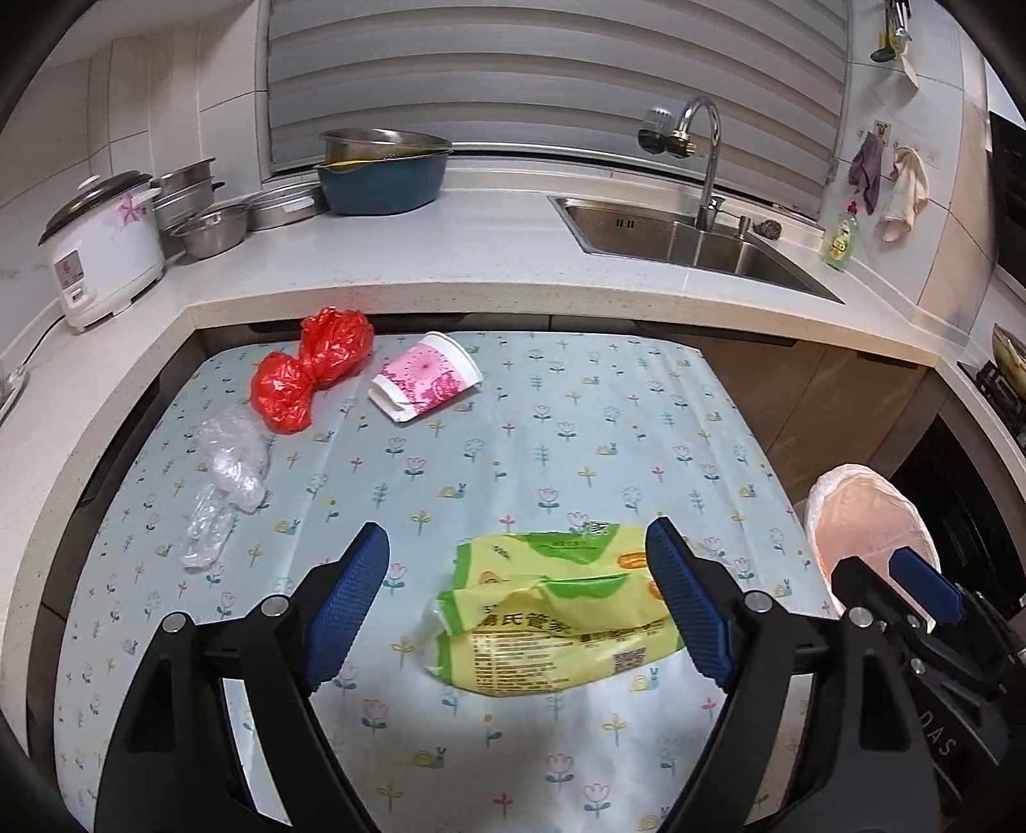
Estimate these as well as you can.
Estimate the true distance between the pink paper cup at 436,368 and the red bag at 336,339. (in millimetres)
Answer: ~114 mm.
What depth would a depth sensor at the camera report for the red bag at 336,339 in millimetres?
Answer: ~368 mm.
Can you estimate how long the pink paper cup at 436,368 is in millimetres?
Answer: ~95 mm.
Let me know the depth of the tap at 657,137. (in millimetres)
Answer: ~572 mm.
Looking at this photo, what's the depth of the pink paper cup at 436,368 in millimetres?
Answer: ~357 mm.
